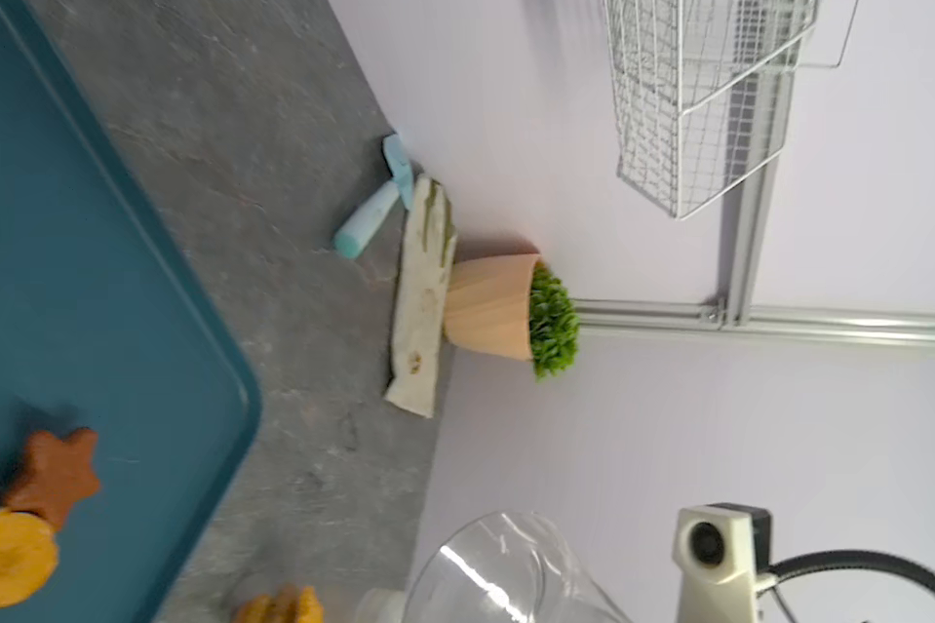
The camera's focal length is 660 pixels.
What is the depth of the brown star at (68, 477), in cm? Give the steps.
Physical size ~ 3.8 cm
Edge pixels: (23, 458), (98, 491)
Size in pixels = sqrt((98 - 23)**2 + (491 - 458)**2) = 82 px
Distance from the camera = focal length * physical size / size in pixels = 660 * 3.8 / 82 = 30.6 cm
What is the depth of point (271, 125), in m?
0.49
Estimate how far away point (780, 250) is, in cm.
78.2
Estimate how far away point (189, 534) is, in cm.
42.7
